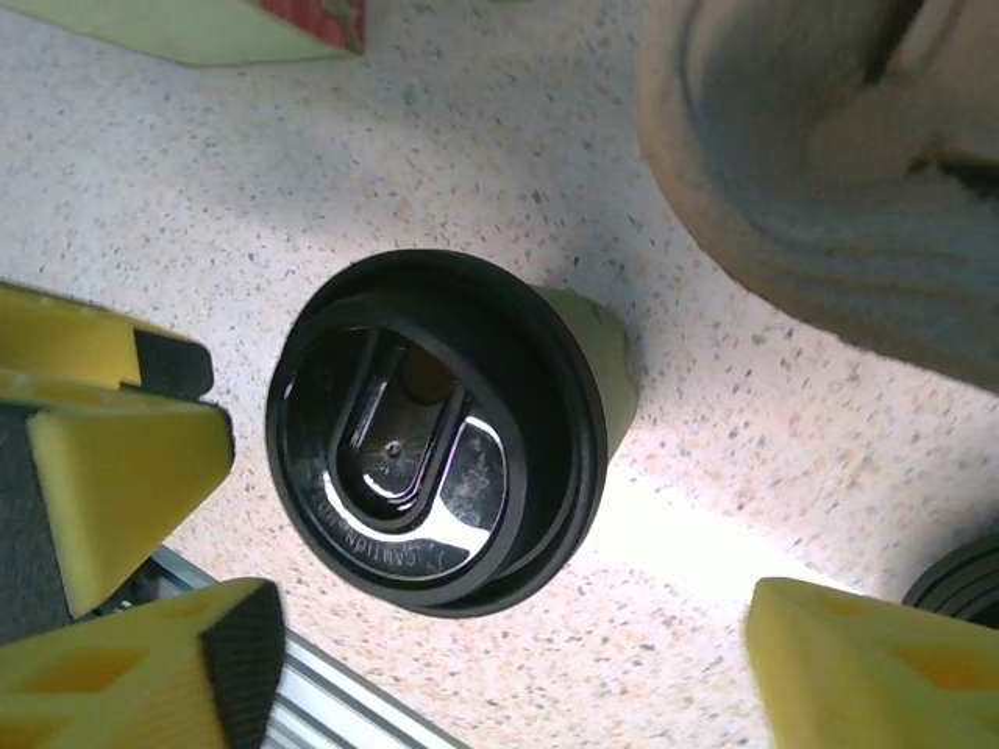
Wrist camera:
To pan the camera from the brown pulp carrier at (843, 172) toward the lid at (430, 453), which way should it turn, right or left?
(1) left (2) right
Answer: 1
If y increases upward from the bottom of the image, is the y of the brown pulp carrier at (843, 172) minus the y of the lid at (430, 453) negative or positive?
(1) negative (2) positive
Answer: 2
Which of the lid at (430, 453) or the brown pulp carrier at (843, 172) would a wiper moving downward from the image's top border reach sooner?
(1) the lid (2) the brown pulp carrier
Answer: 2
After the wrist spins the camera 180 degrees about its viewing axis, where does the brown pulp carrier at (843, 172) appear, right or left?
(1) right (2) left
Answer: 2
